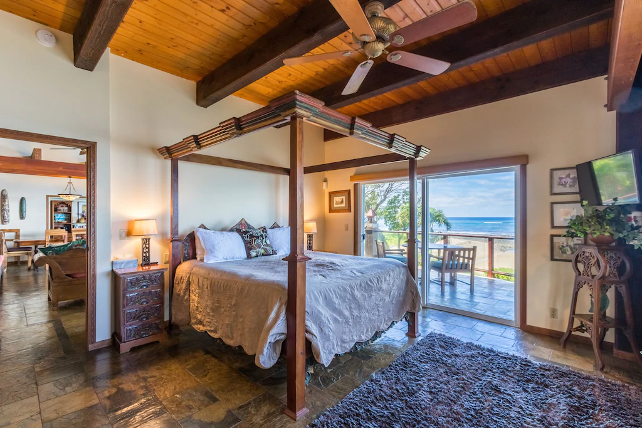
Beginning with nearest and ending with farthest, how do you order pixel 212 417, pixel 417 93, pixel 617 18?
pixel 617 18
pixel 212 417
pixel 417 93

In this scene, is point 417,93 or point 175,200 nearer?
point 175,200

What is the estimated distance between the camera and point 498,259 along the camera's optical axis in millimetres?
3904

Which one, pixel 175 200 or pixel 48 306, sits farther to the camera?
pixel 48 306

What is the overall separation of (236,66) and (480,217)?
3573mm

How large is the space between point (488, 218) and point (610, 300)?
1.43 metres

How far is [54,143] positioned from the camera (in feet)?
8.99

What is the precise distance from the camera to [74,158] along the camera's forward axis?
5.49m

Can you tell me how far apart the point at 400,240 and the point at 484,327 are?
1.69 m

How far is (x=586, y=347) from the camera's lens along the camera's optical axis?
304 centimetres

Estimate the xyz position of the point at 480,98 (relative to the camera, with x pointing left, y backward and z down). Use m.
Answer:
(-2.05, -3.74, -1.49)

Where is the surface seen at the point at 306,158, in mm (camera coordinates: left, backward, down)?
(252, -5180, -984)

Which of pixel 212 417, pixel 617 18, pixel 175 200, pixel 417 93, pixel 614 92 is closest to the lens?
pixel 617 18

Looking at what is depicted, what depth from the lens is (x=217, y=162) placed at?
12.3 feet

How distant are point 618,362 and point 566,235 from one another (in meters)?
1.23

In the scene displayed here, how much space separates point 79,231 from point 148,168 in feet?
17.6

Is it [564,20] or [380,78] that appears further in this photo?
[380,78]

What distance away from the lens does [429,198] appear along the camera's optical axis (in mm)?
4363

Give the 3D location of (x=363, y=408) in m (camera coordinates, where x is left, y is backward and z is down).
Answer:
(-0.29, -2.01, 1.35)

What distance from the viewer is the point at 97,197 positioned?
9.75 feet

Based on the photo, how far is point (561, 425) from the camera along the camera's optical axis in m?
1.87

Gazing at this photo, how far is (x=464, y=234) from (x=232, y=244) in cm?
318

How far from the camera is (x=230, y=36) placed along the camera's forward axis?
275cm
